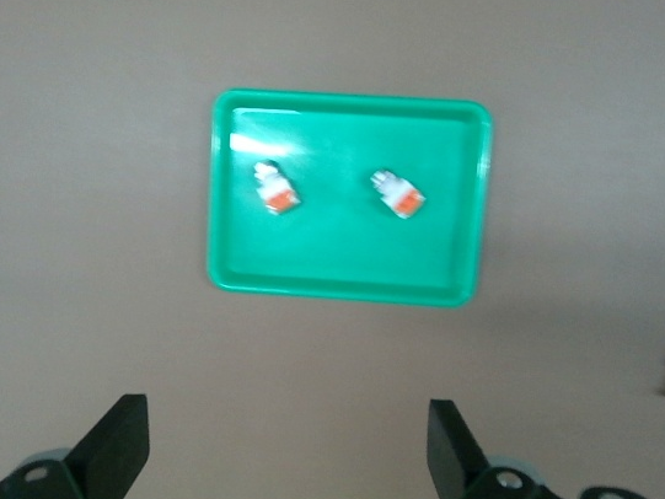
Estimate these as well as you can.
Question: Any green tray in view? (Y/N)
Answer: Y

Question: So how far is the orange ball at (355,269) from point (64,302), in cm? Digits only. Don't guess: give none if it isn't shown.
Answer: none

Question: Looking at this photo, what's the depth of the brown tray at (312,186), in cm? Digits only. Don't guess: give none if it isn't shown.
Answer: none

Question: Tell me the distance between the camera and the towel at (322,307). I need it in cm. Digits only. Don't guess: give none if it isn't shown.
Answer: none

